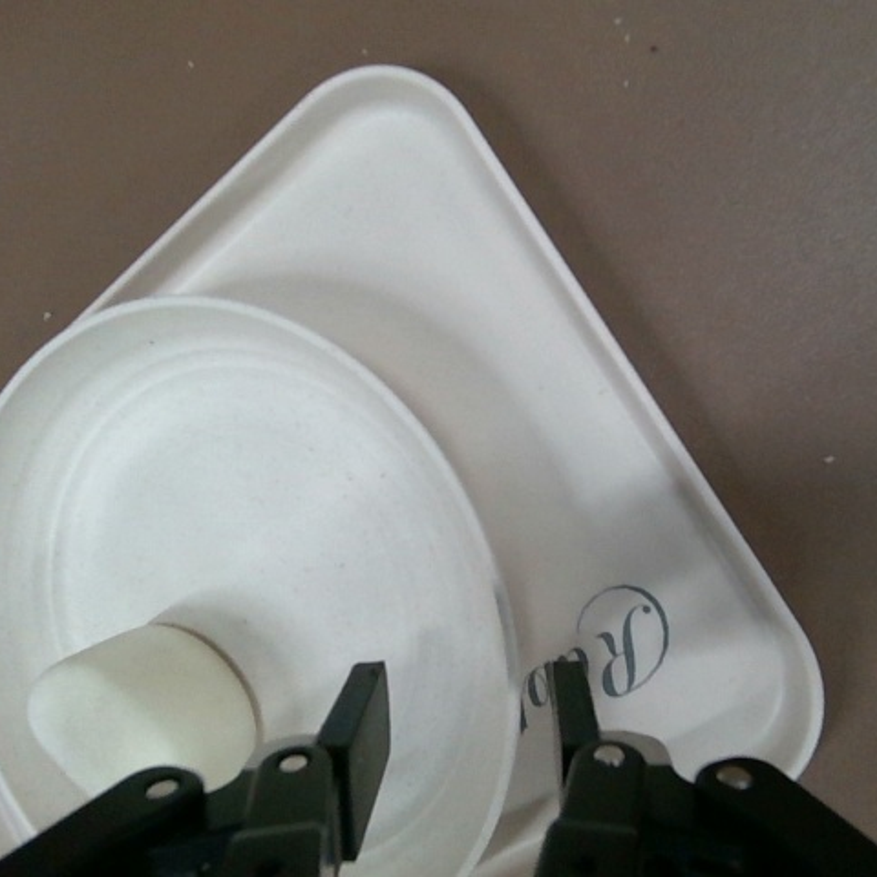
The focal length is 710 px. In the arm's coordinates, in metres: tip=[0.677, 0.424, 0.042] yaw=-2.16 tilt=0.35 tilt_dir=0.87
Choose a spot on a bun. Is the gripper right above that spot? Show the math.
Bun: pixel (145, 704)
Going straight down, the gripper lands at: (506, 657)
Gap right in the image ≈ -0.099 m
Gap up in the image ≈ -0.016 m
Image right, in the arm's axes = (cos(yaw), sin(yaw)) = (cos(-2.16), sin(-2.16)) = (-0.556, -0.831)
Image up, in the arm's axes = (-sin(yaw), cos(yaw)) = (0.831, -0.556)
Move = gap right × image right + gap up × image up = -0.099 × (-0.556, -0.831) + (-0.016) × (0.831, -0.556) = (0.042, 0.091) m
New position = tip + move = (0.677, 0.424) + (0.042, 0.091) = (0.719, 0.515) m
Length of the move = √(0.042² + 0.091²) = 0.100 m
Lined up (within 0.02 m)? 0.100 ≥ 0.02, so no
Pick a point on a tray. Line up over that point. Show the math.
Tray: pixel (474, 274)
Going straight down, the gripper lands at: (506, 657)
Gap right in the image ≈ -0.011 m
Gap up in the image ≈ 0.102 m
Image right, in the arm's axes = (cos(yaw), sin(yaw)) = (cos(-2.16), sin(-2.16)) = (-0.556, -0.831)
Image up, in the arm's axes = (-sin(yaw), cos(yaw)) = (0.831, -0.556)
Move = gap right × image right + gap up × image up = -0.011 × (-0.556, -0.831) + 0.102 × (0.831, -0.556) = (0.091, -0.048) m
New position = tip + move = (0.677, 0.424) + (0.091, -0.048) = (0.768, 0.376) m
Length of the move = √(0.091² + (-0.048)²) = 0.103 m
Lined up already (within 0.02 m)? 0.103 ≥ 0.02, so no
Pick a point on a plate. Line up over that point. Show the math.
Plate: pixel (238, 475)
Going straight down, the gripper lands at: (506, 657)
Gap right in the image ≈ -0.088 m
Gap up in the image ≈ 0.046 m
Image right, in the arm's axes = (cos(yaw), sin(yaw)) = (cos(-2.16), sin(-2.16)) = (-0.556, -0.831)
Image up, in the arm's axes = (-sin(yaw), cos(yaw)) = (0.831, -0.556)
Move = gap right × image right + gap up × image up = -0.088 × (-0.556, -0.831) + 0.046 × (0.831, -0.556) = (0.087, 0.048) m
New position = tip + move = (0.677, 0.424) + (0.087, 0.048) = (0.764, 0.472) m
Length of the move = √(0.087² + 0.048²) = 0.099 m
Lined up already (within 0.02 m)? 0.099 ≥ 0.02, so no
